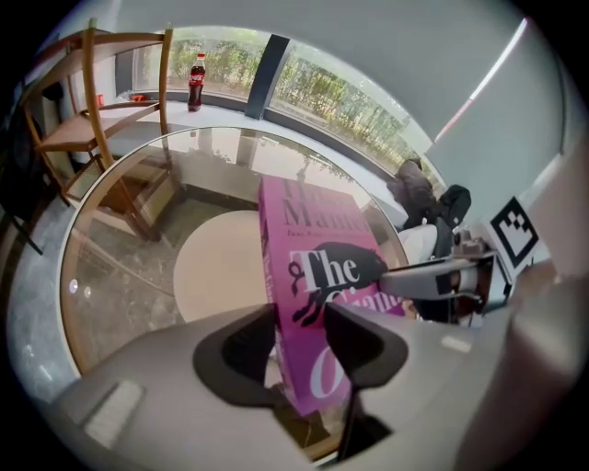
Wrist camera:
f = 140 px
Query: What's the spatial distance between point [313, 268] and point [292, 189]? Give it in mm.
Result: 95 mm
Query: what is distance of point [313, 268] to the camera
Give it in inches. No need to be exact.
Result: 5 in
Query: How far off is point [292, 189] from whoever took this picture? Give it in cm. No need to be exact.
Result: 16 cm
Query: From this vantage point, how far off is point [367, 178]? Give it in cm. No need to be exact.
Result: 65 cm
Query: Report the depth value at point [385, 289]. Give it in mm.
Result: 143 mm
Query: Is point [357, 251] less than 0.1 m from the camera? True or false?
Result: false
